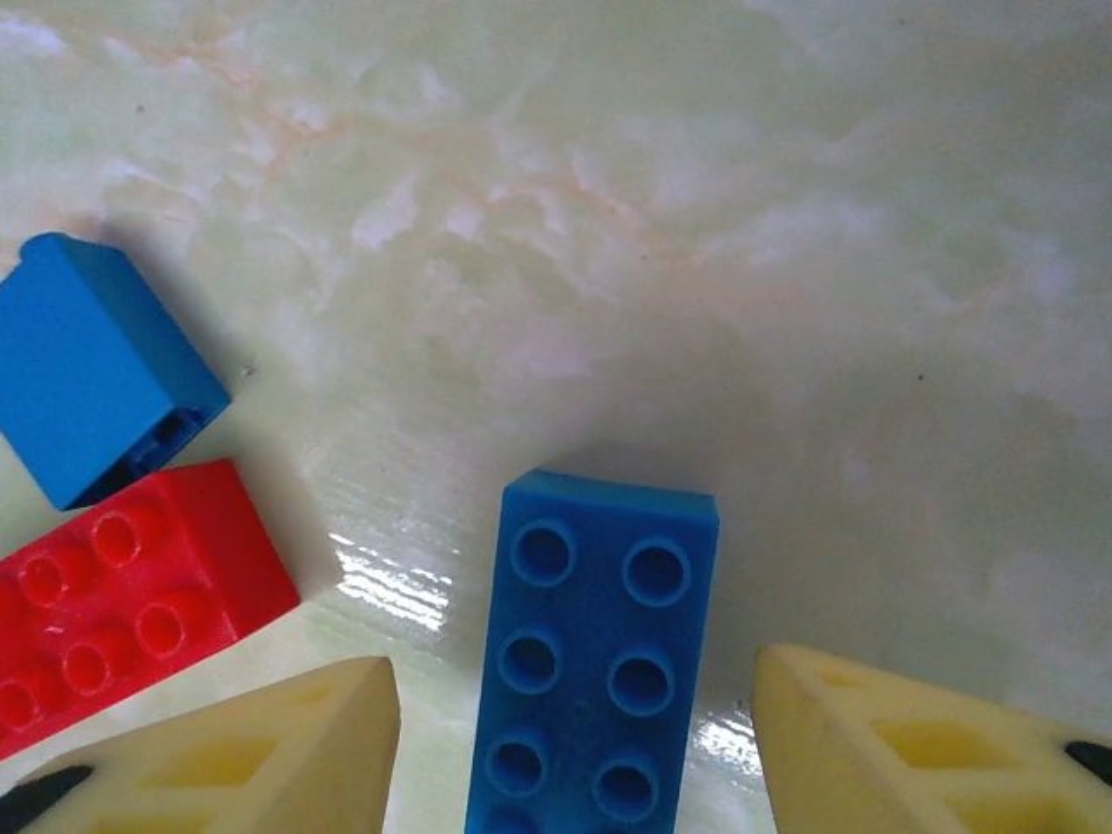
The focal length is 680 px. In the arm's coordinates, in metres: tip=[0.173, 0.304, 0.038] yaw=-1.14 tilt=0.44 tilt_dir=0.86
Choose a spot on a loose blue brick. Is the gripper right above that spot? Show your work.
Loose blue brick: pixel (600, 607)
Where the gripper would land: (583, 662)
Error right in the image ≈ 0.003 m
Error up in the image ≈ 0.009 m
Image right, in the arm's axes = (cos(yaw), sin(yaw)) = (cos(-1.14), sin(-1.14)) = (0.418, -0.909)
Image up, in the arm's axes = (-sin(yaw), cos(yaw)) = (0.909, 0.418)
Move = error right · image right + error up · image up = 0.003 · (0.418, -0.909) + 0.009 · (0.909, 0.418) = (0.009, 0.001) m
New position = tip + move = (0.173, 0.304) + (0.009, 0.001) = (0.182, 0.305) m
Distance to move = √(0.009² + 0.001²) = 0.009 m
Lined up (within 0.02 m)? 0.009 < 0.02, so yes
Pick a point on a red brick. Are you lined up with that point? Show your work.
Red brick: pixel (132, 607)
Where the gripper would land: (583, 662)
Error right in the image ≈ -0.076 m
Error up in the image ≈ 0.007 m
Image right, in the arm's axes = (cos(yaw), sin(yaw)) = (cos(-1.14), sin(-1.14)) = (0.418, -0.909)
Image up, in the arm's axes = (-sin(yaw), cos(yaw)) = (0.909, 0.418)
Move = error right · image right + error up · image up = -0.076 · (0.418, -0.909) + 0.007 · (0.909, 0.418) = (-0.025, 0.072) m
New position = tip + move = (0.173, 0.304) + (-0.025, 0.072) = (0.148, 0.376) m
Distance to move = √((-0.025)² + 0.072²) = 0.076 m
Lined up (within 0.02 m)? 0.076 ≥ 0.02, so no
